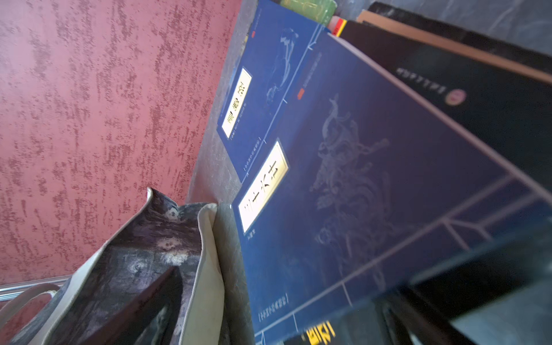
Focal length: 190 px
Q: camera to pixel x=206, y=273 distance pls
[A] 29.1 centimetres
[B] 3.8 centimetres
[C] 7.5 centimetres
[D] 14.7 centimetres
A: [A] 29.1 centimetres
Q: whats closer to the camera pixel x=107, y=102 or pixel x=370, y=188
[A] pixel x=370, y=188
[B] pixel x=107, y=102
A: [A] pixel x=370, y=188
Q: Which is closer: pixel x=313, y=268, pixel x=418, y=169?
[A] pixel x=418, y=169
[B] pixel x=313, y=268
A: [A] pixel x=418, y=169
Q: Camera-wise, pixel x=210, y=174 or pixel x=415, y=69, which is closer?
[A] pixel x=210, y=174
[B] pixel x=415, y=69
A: [B] pixel x=415, y=69
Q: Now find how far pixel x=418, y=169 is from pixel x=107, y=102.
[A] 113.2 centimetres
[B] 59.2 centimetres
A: [B] 59.2 centimetres
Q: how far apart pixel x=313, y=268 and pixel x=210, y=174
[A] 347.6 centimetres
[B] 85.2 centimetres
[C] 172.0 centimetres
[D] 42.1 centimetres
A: [D] 42.1 centimetres
